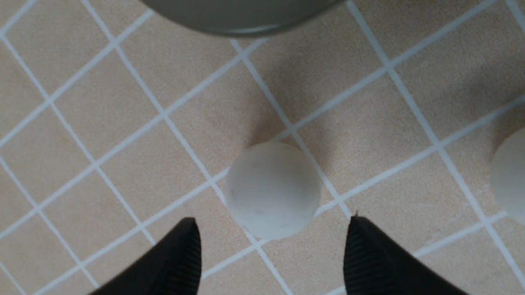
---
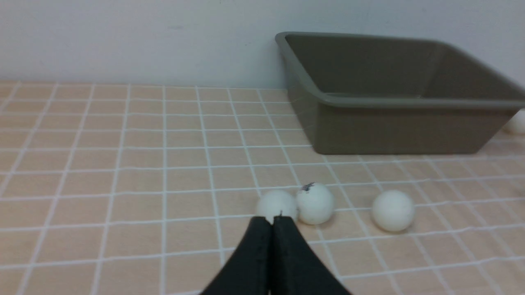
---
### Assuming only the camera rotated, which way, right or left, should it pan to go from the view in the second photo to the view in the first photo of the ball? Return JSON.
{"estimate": "right"}

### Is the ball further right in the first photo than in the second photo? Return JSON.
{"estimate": "no"}

